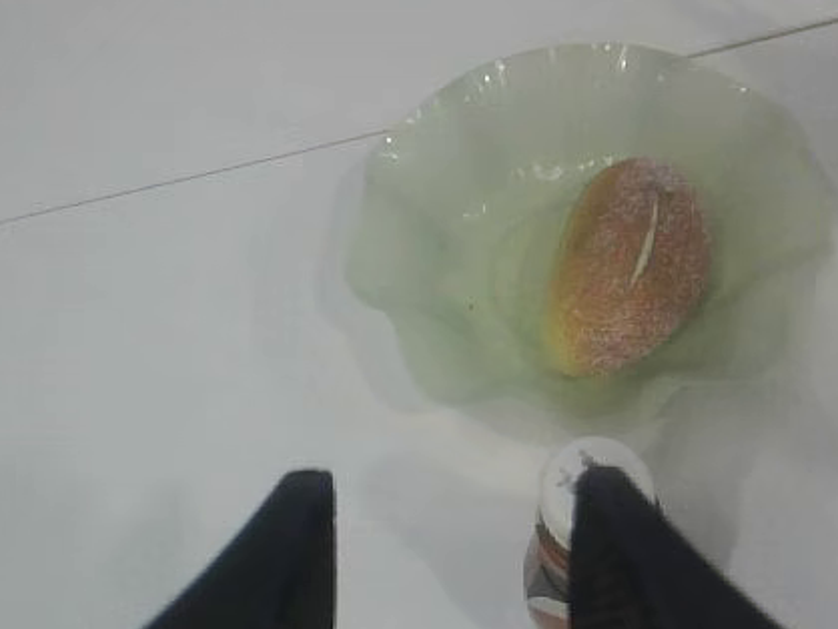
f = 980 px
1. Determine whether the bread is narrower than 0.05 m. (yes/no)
no
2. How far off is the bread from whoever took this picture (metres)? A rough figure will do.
0.43 m
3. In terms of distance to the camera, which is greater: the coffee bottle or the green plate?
the green plate
